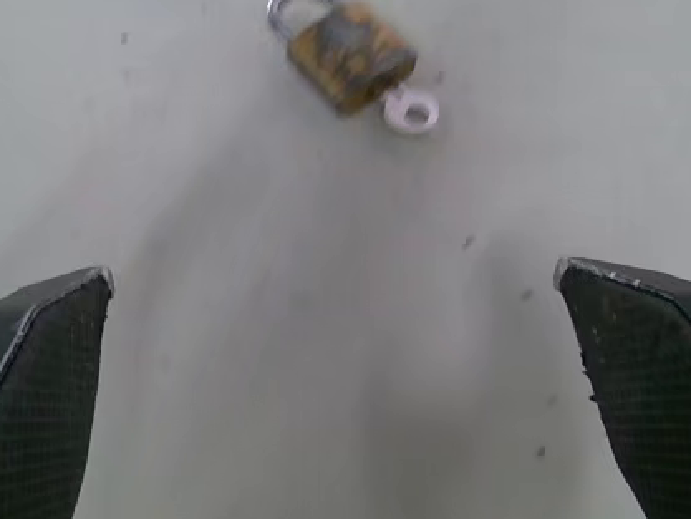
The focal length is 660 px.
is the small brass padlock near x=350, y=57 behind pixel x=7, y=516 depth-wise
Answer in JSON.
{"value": true}

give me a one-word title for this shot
Padlock

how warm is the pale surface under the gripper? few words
can't tell from a photo

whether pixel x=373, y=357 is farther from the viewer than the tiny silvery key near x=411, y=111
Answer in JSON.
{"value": false}

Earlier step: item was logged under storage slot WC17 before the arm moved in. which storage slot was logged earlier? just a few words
slot WC17

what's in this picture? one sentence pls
A worn brass-coloured padlock with a key in it lies on a pale, slightly marked surface, with two dark gripper fingers at the left and right edges.

